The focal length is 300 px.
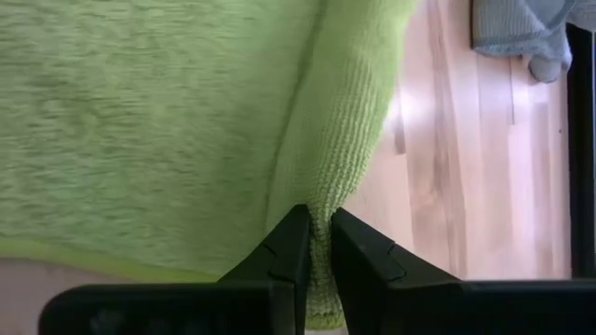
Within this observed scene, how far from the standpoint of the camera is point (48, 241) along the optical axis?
8.9cm

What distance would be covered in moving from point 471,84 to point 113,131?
225 mm

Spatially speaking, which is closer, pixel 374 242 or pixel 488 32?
pixel 374 242

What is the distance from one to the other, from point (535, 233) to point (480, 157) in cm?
12.6

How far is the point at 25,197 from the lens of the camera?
0.282 feet

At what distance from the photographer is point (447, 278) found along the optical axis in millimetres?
60

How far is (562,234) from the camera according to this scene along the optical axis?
325mm

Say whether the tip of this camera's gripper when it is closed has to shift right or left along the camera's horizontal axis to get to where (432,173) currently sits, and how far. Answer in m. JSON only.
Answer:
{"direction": "right", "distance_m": 0.075}

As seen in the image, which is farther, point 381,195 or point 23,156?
point 381,195

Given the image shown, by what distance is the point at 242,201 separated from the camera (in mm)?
120

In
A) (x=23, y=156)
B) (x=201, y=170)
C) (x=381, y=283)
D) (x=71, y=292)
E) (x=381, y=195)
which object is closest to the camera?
(x=71, y=292)

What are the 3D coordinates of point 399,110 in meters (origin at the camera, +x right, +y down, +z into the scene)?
(0.058, -0.034, 0.174)

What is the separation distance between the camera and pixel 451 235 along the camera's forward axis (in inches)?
8.14

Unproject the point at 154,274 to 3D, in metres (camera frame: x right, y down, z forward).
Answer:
(-0.050, 0.037, 0.104)

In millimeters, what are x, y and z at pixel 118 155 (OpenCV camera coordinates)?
(-59, -4, 98)

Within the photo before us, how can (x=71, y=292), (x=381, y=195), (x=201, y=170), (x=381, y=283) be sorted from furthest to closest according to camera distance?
1. (x=381, y=195)
2. (x=201, y=170)
3. (x=381, y=283)
4. (x=71, y=292)

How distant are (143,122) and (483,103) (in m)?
0.232

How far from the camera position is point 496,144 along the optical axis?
0.783 feet

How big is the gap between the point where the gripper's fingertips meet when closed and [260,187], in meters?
0.031

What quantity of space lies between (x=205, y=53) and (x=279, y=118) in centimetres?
3.7

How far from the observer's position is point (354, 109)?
106mm

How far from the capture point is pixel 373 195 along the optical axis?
164 mm

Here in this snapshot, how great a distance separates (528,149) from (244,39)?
27.8 cm

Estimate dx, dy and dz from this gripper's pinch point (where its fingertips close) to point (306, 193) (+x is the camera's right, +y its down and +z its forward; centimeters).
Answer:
(-0.8, -1.0, -0.4)

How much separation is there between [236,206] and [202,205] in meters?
0.013

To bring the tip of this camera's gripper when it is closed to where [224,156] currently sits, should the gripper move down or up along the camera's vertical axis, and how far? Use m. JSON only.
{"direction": "up", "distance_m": 0.023}

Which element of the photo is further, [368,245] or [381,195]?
[381,195]
